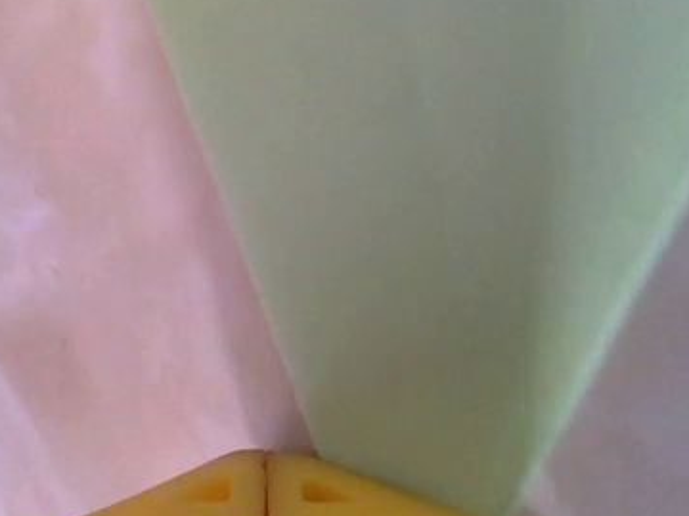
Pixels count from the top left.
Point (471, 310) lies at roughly 76 mm from the camera.
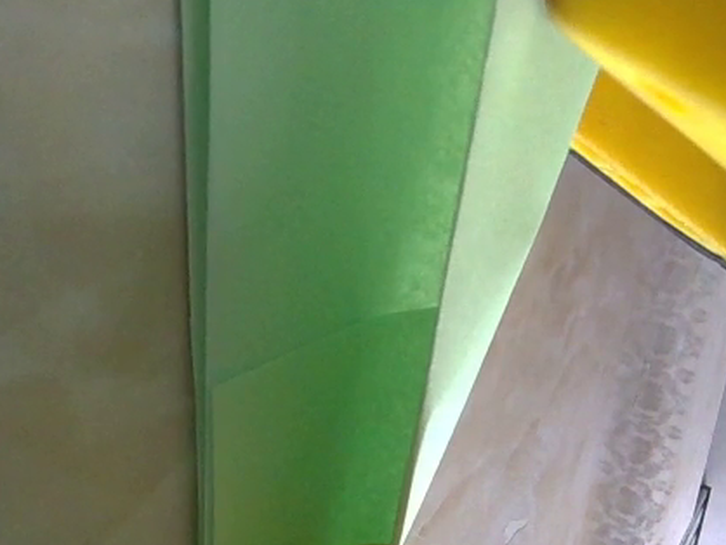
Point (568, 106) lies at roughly 80 mm from the camera.
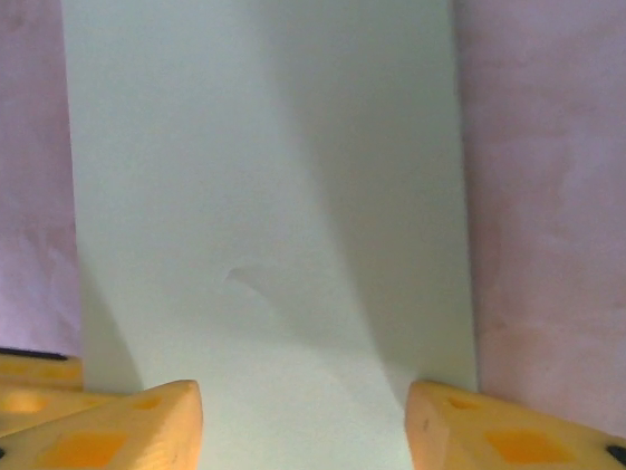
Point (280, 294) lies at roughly 104 mm from the camera.
